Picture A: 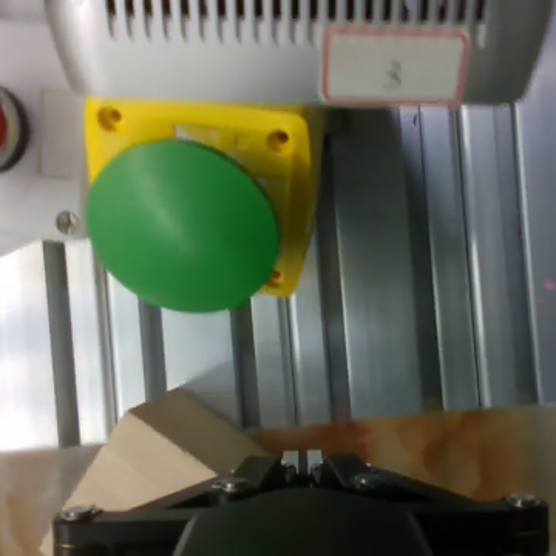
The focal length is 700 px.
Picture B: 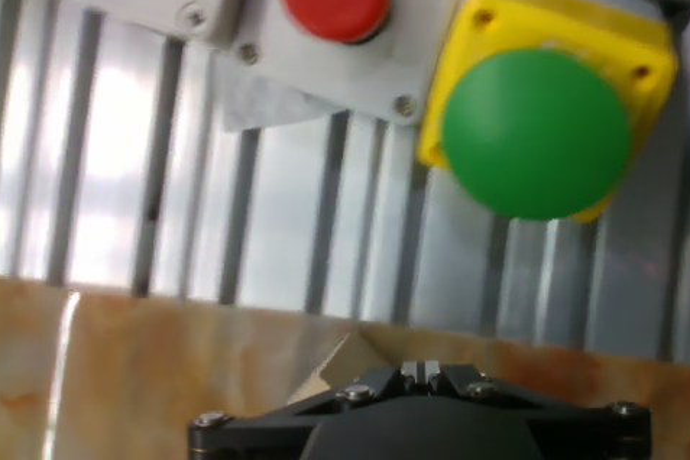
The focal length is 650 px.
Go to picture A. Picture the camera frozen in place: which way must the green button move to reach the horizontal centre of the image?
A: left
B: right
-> B
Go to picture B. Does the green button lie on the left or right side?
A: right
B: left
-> A
